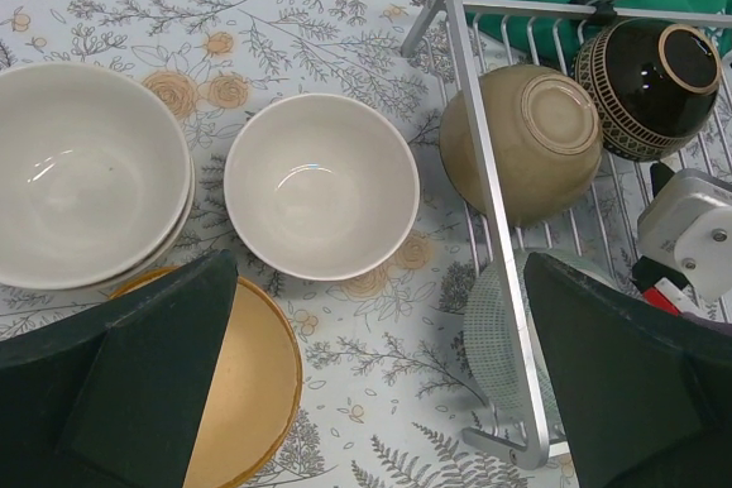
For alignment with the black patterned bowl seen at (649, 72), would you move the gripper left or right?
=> right
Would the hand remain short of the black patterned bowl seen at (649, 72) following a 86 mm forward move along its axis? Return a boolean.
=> true
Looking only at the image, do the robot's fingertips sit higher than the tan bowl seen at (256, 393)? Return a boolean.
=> true
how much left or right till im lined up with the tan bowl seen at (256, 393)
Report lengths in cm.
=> 6.7 cm left
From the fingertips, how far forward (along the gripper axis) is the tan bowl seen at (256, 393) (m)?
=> 0.008 m
